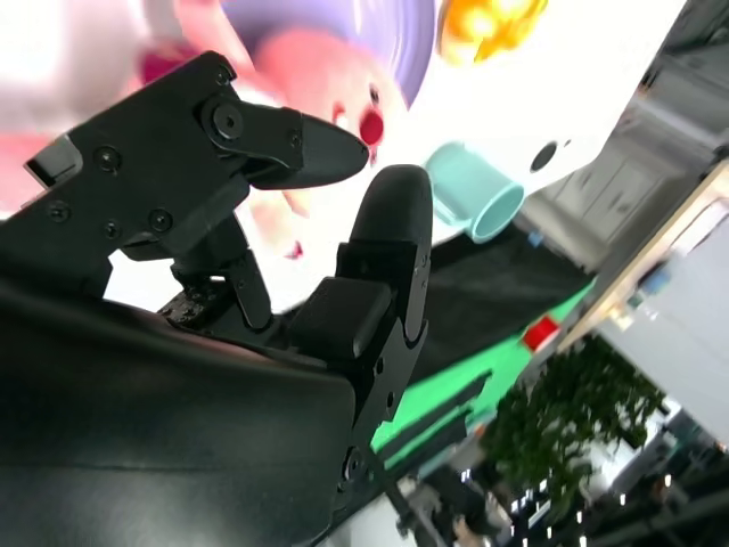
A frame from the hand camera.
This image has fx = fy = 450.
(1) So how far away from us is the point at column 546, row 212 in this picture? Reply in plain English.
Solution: The camera sees the point at column 546, row 212 at a depth of 85.1 inches.
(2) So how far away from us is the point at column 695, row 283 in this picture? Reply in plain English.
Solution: The camera sees the point at column 695, row 283 at a depth of 72.5 inches.
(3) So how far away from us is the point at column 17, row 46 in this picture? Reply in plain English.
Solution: The camera sees the point at column 17, row 46 at a depth of 8.7 inches.
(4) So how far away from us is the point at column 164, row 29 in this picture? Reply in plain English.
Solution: The camera sees the point at column 164, row 29 at a depth of 10.0 inches.
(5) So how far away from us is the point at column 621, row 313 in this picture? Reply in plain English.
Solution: The camera sees the point at column 621, row 313 at a depth of 83.8 inches.
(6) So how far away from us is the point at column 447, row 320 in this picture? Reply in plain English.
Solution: The camera sees the point at column 447, row 320 at a depth of 38.4 inches.
